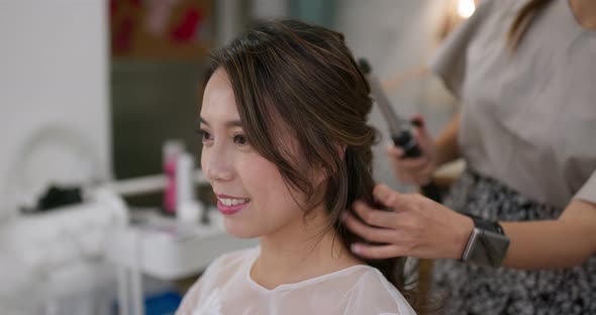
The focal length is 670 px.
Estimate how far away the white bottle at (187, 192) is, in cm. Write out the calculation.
Edge pixels: (189, 153), (189, 223)
Real size ≈ 24.0 cm
Size in pixels = 223 - 153 = 70 px
Depth = focal length · real size / size in pixels = 670 · 24.0 / 70 = 229.7 cm
